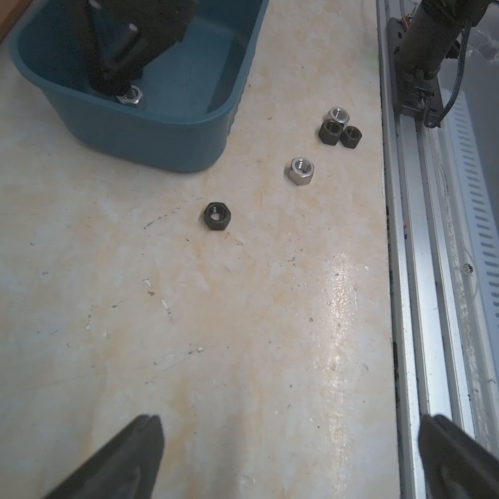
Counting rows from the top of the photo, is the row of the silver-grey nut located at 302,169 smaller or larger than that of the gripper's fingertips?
The row number is smaller for the silver-grey nut located at 302,169.
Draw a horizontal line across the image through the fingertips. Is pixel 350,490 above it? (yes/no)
No.
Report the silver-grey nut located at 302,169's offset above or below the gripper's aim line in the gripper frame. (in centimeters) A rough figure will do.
It's 4 cm up.
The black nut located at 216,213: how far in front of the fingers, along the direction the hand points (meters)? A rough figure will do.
About 0.18 m, forward only.
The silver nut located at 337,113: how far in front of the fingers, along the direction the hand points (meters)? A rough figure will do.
About 0.30 m, forward only.
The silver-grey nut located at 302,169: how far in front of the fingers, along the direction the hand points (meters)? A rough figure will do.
About 0.23 m, forward only.
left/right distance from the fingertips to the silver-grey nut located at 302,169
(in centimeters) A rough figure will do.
Something like 2 cm to the right.
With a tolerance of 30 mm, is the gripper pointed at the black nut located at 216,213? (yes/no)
No
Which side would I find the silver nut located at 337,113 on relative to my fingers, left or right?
Right, judging by the image.
